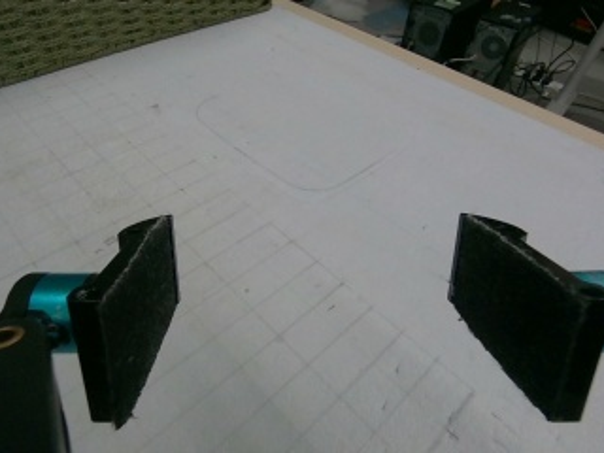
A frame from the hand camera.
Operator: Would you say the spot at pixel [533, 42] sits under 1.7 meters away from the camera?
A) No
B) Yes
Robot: A
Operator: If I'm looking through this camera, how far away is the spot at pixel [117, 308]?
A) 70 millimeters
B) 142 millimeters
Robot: A
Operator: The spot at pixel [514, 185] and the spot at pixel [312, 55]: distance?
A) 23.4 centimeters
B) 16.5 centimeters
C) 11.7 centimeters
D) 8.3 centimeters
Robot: A
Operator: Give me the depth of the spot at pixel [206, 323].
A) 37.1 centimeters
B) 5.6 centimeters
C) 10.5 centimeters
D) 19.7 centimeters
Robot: D
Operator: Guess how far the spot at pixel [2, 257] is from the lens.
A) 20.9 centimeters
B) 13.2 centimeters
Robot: A
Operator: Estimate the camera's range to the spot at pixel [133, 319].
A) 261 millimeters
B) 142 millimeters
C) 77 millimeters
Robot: C
